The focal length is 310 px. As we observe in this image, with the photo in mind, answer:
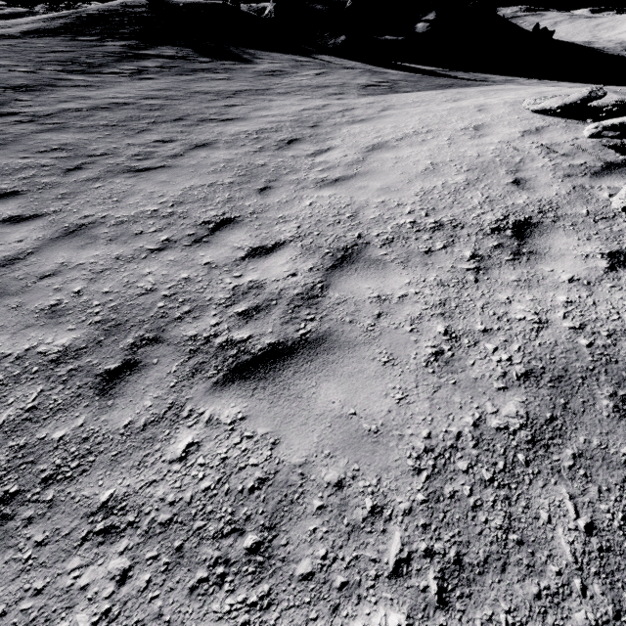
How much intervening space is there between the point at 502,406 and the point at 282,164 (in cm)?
608

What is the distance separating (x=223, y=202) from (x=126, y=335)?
3033 mm

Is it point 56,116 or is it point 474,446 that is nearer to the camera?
point 474,446

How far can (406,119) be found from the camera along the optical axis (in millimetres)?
7945

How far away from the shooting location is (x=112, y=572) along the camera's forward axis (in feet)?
6.18

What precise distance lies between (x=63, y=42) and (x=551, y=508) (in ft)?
87.0

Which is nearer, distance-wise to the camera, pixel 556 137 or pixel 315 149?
pixel 556 137

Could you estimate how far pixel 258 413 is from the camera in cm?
252

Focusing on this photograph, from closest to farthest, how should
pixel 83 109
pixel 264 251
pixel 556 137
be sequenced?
pixel 264 251 < pixel 556 137 < pixel 83 109

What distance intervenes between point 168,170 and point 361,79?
1183 centimetres

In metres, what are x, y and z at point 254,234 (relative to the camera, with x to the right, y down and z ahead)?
(-0.87, -1.17, 4.66)

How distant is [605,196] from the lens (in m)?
4.20

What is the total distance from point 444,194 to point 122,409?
4.99 m

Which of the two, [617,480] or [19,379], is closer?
[617,480]

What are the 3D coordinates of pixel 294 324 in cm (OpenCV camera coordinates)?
(-19, 12, 321)

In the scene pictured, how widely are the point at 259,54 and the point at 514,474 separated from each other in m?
24.2

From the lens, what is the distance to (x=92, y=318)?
3.42 meters

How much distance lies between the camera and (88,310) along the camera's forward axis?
138 inches

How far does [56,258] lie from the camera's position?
422 cm

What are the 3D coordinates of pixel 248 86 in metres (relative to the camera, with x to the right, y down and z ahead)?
(-2.70, -9.53, 13.17)

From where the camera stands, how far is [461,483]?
2.04m

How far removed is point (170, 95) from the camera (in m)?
11.4

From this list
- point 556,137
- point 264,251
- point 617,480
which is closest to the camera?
point 617,480
